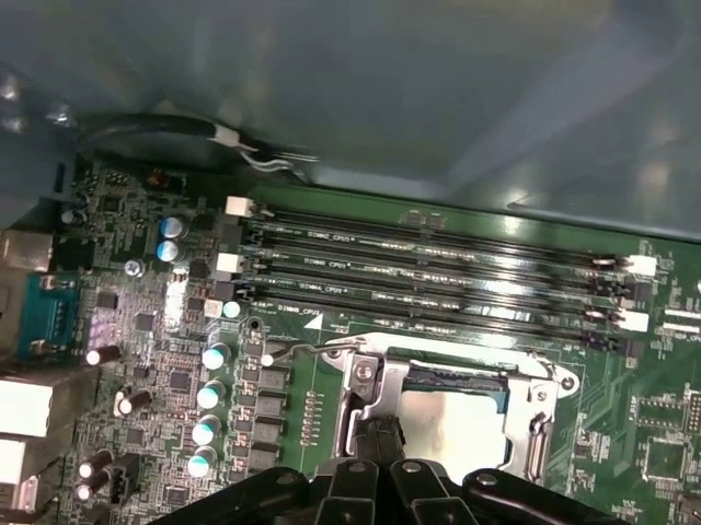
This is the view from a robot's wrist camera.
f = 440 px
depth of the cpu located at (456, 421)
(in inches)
6.5
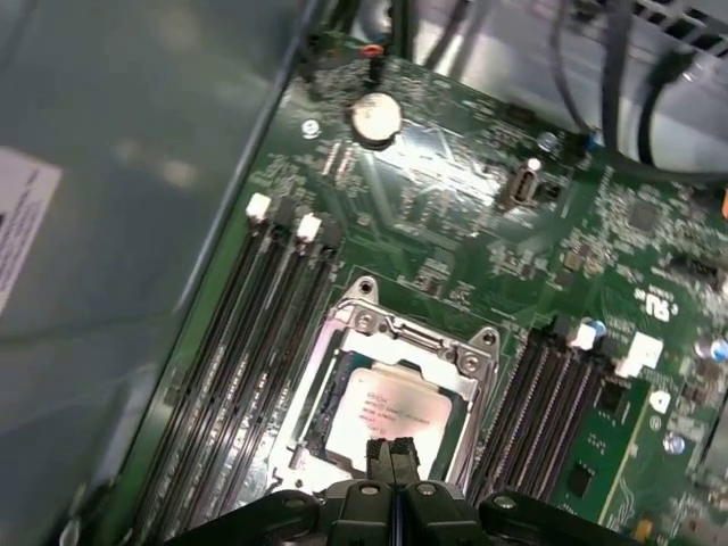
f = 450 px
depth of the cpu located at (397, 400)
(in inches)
7.1
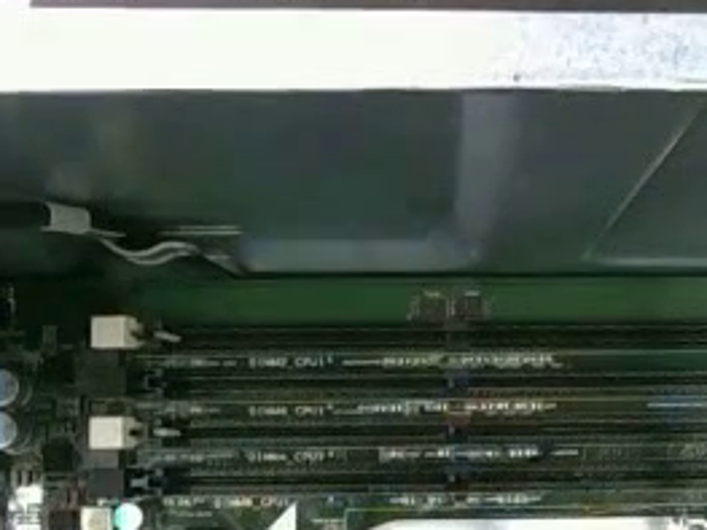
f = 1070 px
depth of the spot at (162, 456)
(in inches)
9.0
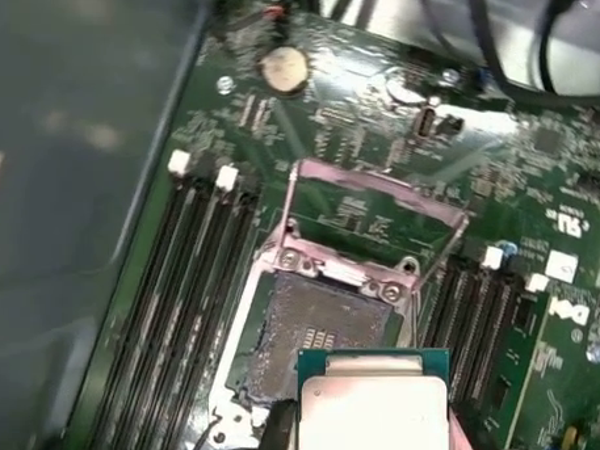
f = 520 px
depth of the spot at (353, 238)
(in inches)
9.1
